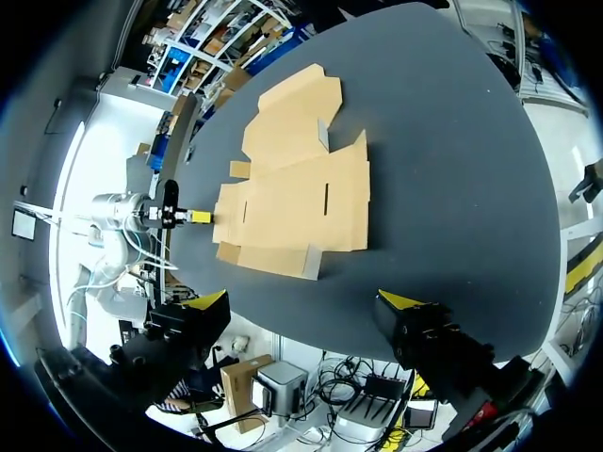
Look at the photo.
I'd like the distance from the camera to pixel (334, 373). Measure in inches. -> That's 32.8 inches.
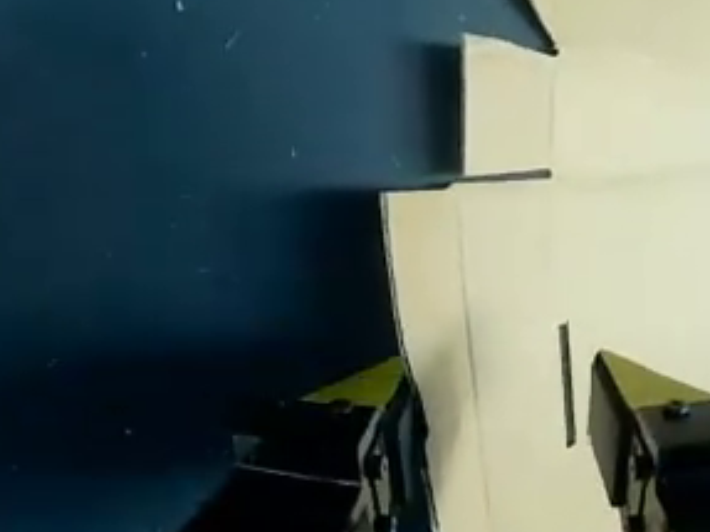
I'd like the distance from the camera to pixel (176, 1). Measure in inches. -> That's 4.0 inches.
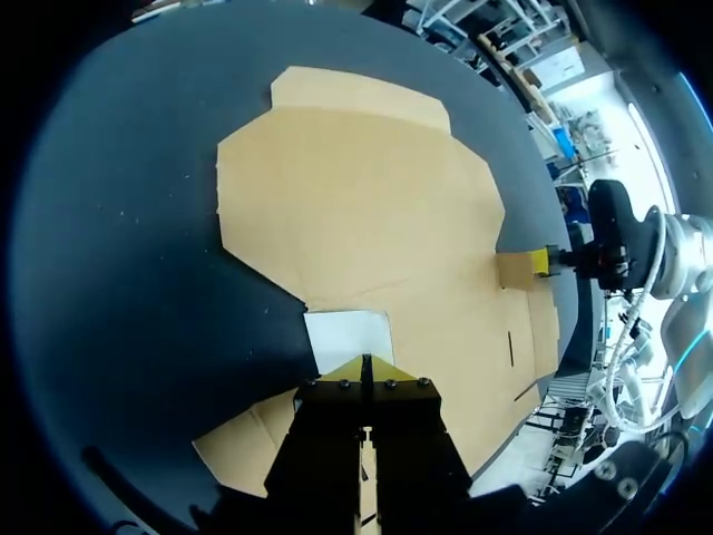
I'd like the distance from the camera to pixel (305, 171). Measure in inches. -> That's 5.1 inches.
